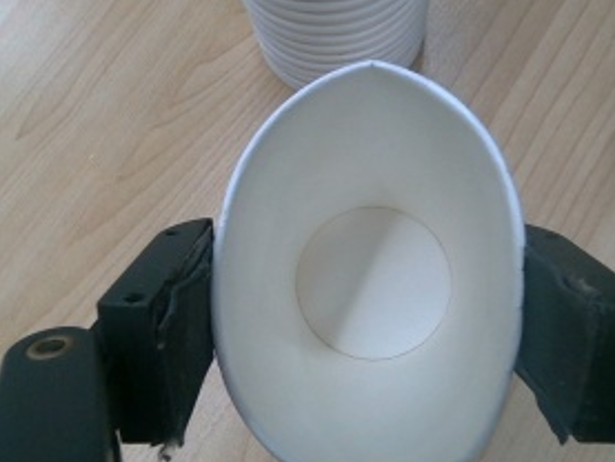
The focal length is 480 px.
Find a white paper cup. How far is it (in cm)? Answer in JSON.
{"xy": [320, 34], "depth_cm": 16.5}
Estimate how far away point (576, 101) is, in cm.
19.2
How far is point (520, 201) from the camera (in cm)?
18.5
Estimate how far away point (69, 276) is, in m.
0.20
